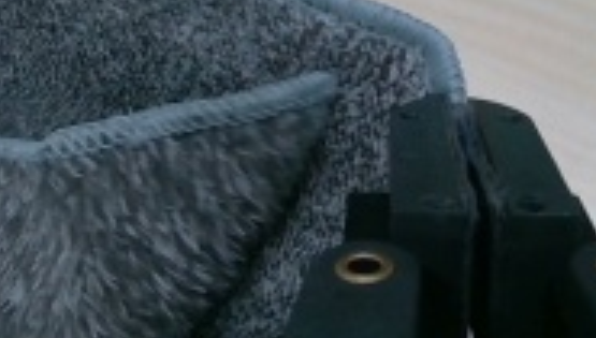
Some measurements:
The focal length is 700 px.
1. What's the z-distance of the surface at [449, 300] from the camera?
Approximately 8cm
2. Check if the surface at [388, 300] is closer to camera than the surface at [533, 82].
Yes
3. Estimate the camera's range to the surface at [539, 175].
Approximately 8cm
